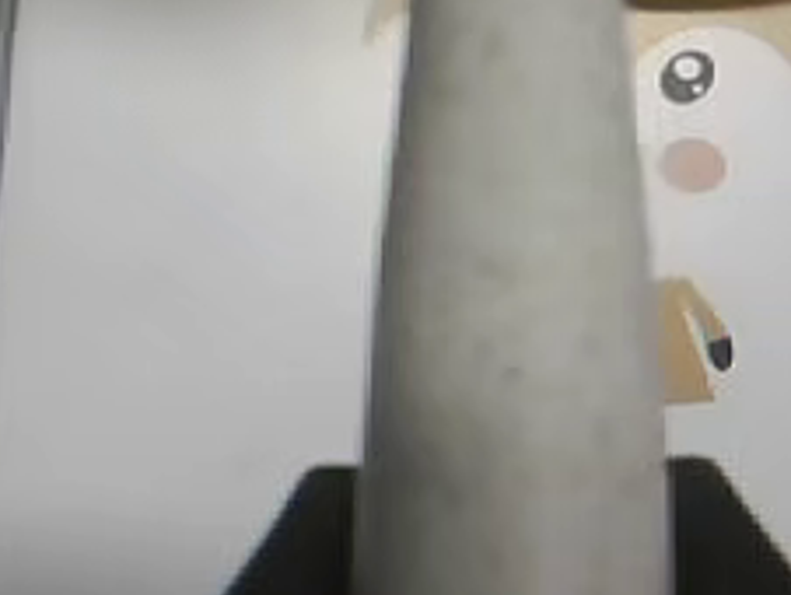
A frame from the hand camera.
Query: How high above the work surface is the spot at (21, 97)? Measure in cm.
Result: Roughly 0.0cm
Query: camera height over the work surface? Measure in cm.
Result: Roughly 32.6cm
